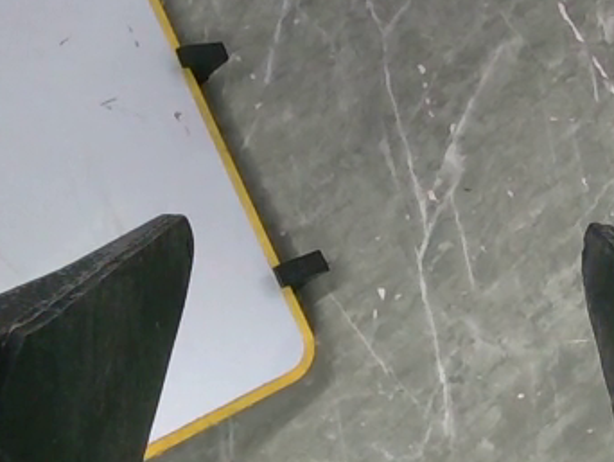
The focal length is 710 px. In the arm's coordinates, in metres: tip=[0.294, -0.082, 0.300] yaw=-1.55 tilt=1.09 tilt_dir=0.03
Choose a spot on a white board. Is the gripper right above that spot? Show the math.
White board: pixel (11, 115)
Where the gripper would land: (410, 283)
Error right in the image ≈ -0.213 m
Error up in the image ≈ 0.084 m
Image right, in the arm's axes = (cos(yaw), sin(yaw)) = (cos(-1.55), sin(-1.55)) = (0.021, -1.000)
Image up, in the arm's axes = (-sin(yaw), cos(yaw)) = (1.000, 0.021)
Move = error right × image right + error up × image up = -0.213 × (0.021, -1.000) + 0.084 × (1.000, 0.021) = (0.080, 0.215) m
Goal = tip + move = (0.294, -0.082) + (0.080, 0.215) = (0.374, 0.133) m
Distance to move = √(0.080² + 0.215²) = 0.229 m
Lined up (within 0.02 m)? 0.229 ≥ 0.02, so no
